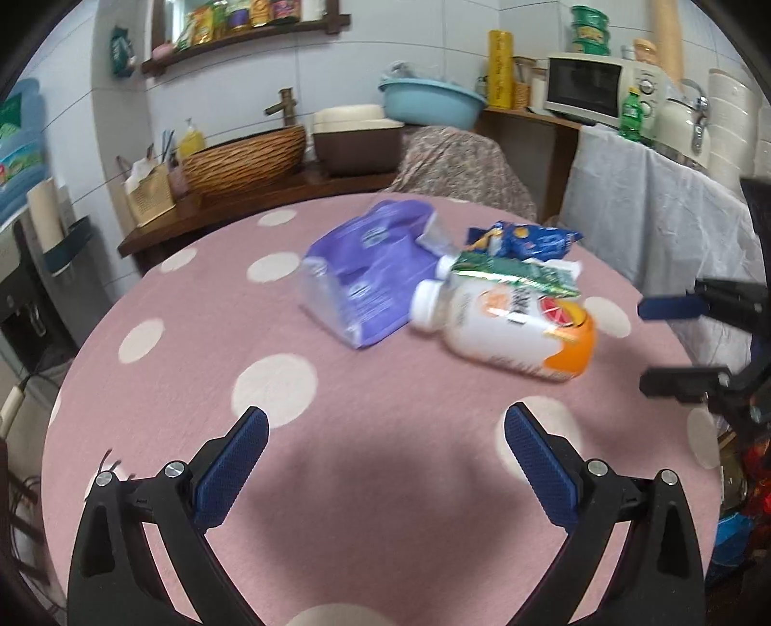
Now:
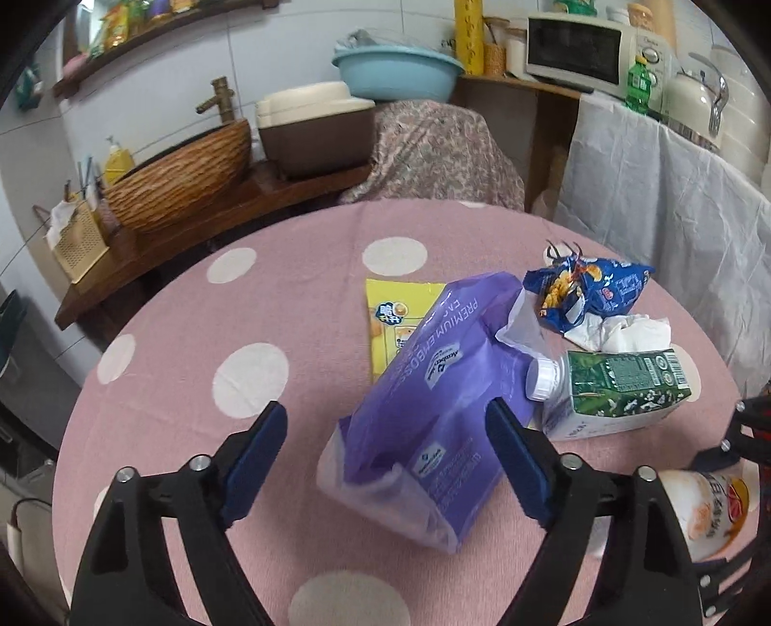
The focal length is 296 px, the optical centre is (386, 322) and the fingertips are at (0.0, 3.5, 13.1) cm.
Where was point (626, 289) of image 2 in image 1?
[546, 243]
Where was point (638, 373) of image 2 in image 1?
[517, 267]
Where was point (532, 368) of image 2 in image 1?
[438, 262]
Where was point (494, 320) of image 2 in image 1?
[417, 232]
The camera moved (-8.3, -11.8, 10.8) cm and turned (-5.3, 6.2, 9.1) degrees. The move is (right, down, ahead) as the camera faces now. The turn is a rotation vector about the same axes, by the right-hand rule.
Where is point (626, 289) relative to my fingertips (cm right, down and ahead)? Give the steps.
In image 1: (546, 243)
Lens distortion: too large to triangulate
Estimated depth: about 20.6 cm
Right of the camera: about 22.1 cm
Down from the camera: about -3.1 cm
Offset = (right, down, depth) - fingertips = (22.1, -3.1, 20.6) - (0.0, 3.5, 13.1) = (22.1, -6.6, 7.5) cm
If I closed now, would that point be between the fingertips? no
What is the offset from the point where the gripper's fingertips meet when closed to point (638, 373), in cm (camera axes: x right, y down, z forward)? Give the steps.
In image 1: (517, 267)
Lens distortion: too large to triangulate
Estimated depth: about 13.6 cm
Right of the camera: about 16.1 cm
Down from the camera: about 3.3 cm
Offset = (right, down, depth) - fingertips = (16.1, 3.3, 13.6) - (0.0, 3.5, 13.1) = (16.1, -0.2, 0.5) cm
If I closed now, would that point be between the fingertips? no
